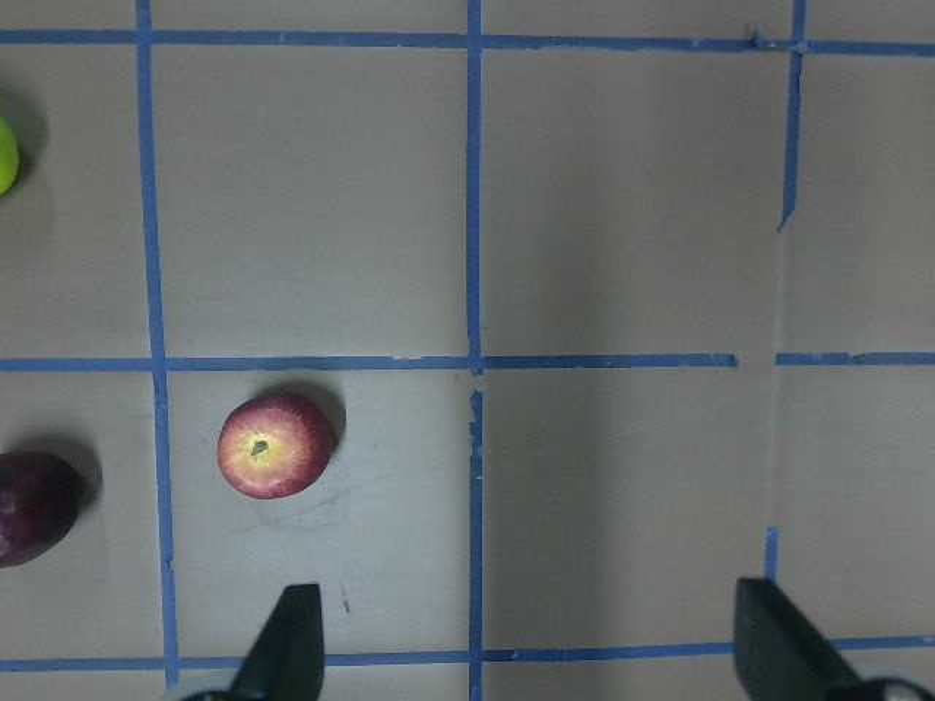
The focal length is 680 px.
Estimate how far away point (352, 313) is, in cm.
51.2
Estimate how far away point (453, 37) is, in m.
0.495
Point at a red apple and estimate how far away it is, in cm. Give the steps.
Location: (278, 437)
Opposite edges: (223, 471), (326, 419)
Apparent span = sqrt((326 - 223)^2 + (471 - 419)^2) = 115 px
True span ≈ 7.7 cm
Distance from the camera = focal length * true span / apparent span = 680 * 7.7 / 115 = 45.5 cm
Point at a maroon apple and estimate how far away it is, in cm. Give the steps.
Location: (40, 488)
Opposite edges: (43, 453), (43, 552)
Apparent span = 552 - 453 = 99 px
True span ≈ 7.0 cm
Distance from the camera = focal length * true span / apparent span = 680 * 7.0 / 99 = 48.1 cm
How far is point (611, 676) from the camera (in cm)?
55.1
